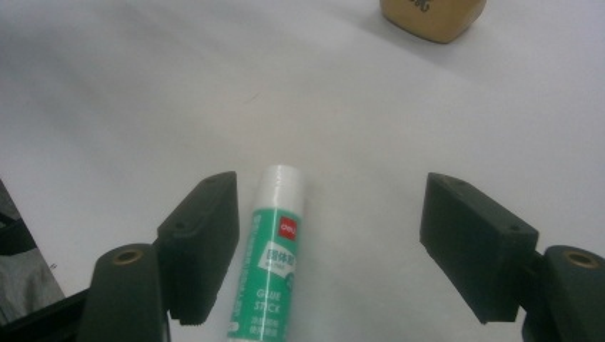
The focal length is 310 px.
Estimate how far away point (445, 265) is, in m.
0.087
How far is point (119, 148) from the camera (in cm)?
20.2
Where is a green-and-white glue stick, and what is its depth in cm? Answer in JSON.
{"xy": [261, 308], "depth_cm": 12.5}
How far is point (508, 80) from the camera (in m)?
0.234
